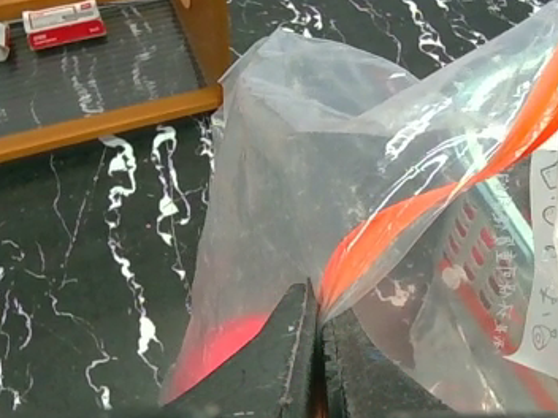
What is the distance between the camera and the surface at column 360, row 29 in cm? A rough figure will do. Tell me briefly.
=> About 64 centimetres from the camera.
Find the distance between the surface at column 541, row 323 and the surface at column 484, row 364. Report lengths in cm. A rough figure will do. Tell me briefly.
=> Close to 2 centimetres.
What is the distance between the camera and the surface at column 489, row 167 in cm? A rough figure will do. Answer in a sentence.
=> The camera is 14 centimetres from the surface at column 489, row 167.
